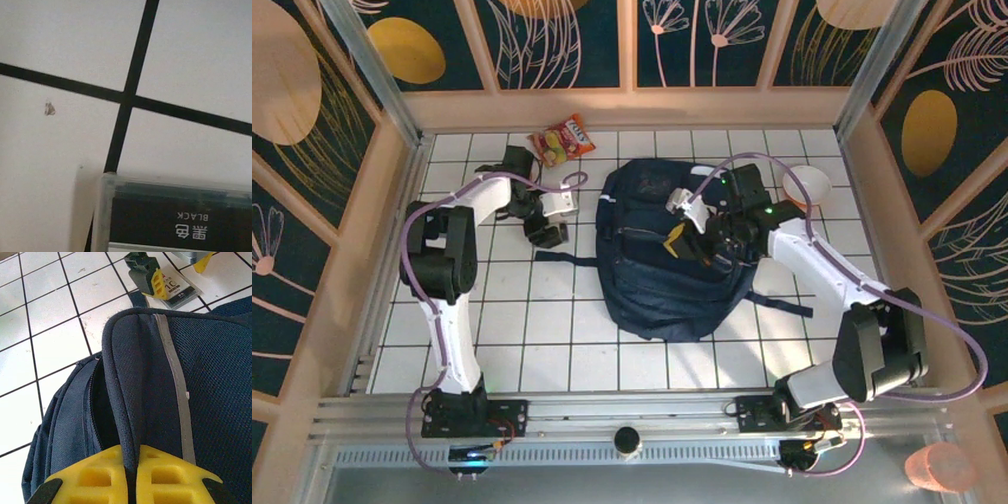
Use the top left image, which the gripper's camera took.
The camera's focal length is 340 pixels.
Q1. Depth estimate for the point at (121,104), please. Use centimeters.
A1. 10.7cm.

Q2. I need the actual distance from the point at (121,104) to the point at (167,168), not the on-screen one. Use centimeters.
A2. 2.4cm.

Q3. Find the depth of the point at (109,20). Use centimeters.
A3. 10.9cm.

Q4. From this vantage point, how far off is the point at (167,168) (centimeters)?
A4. 10.4cm.

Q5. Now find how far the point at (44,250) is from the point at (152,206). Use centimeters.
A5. 4.0cm.

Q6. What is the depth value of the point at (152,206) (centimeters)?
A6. 9.6cm.

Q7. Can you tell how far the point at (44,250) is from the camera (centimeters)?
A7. 10.8cm.

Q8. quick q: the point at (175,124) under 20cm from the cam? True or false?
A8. True.

